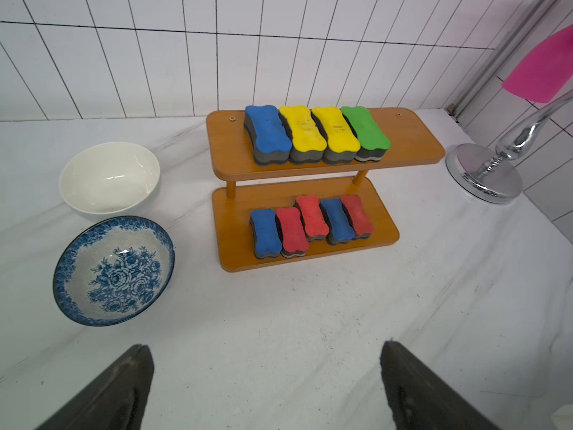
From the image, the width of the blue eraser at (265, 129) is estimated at thirty-seven millimetres.
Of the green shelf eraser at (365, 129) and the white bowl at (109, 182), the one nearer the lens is the green shelf eraser.
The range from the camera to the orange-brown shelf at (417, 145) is three hundred five millimetres.
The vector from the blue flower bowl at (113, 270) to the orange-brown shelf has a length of four hundred eight millimetres.
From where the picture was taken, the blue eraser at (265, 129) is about two hundred forty-nine millimetres away.
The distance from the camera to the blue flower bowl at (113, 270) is three hundred one millimetres.
